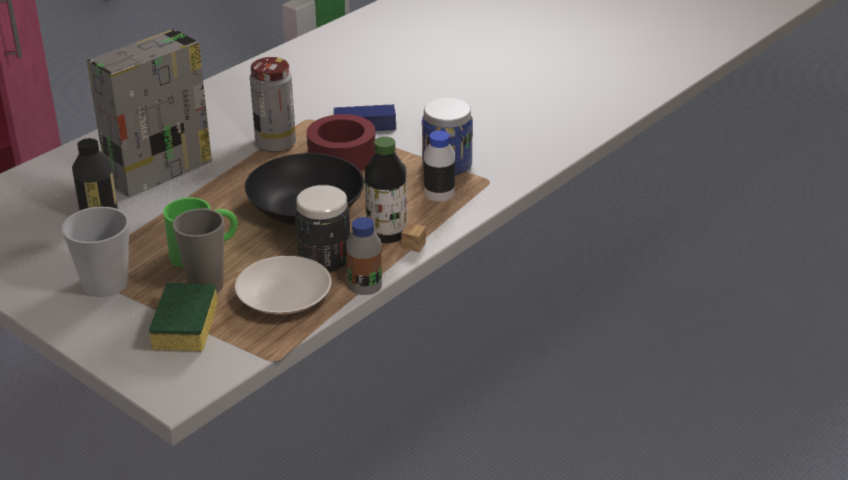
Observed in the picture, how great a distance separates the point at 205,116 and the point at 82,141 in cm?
22.0

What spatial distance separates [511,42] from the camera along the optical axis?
99.12 inches

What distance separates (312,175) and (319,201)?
233 mm

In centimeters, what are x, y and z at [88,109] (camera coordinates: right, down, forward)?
(-94.3, -36.7, 375.0)

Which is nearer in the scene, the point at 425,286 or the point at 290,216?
the point at 290,216

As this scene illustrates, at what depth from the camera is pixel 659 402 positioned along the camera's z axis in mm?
2713

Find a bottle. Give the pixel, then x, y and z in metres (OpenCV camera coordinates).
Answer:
[364,258], at (-0.081, 0.025, 1.823)

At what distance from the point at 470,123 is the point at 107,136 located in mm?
559

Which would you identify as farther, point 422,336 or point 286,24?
point 286,24

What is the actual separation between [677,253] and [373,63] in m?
1.05

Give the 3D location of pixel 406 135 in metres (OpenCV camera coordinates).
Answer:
(-0.029, -0.174, 2.227)

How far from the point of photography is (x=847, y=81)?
3.87 metres

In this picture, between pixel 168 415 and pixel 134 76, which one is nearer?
pixel 168 415

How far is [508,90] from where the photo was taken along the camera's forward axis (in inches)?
92.84

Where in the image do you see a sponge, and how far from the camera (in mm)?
(183, 317), 1761 mm

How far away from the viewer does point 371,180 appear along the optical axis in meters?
1.91

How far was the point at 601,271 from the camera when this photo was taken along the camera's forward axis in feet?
10.14

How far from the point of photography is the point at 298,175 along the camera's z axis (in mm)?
2088

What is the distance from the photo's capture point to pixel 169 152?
208.8 cm
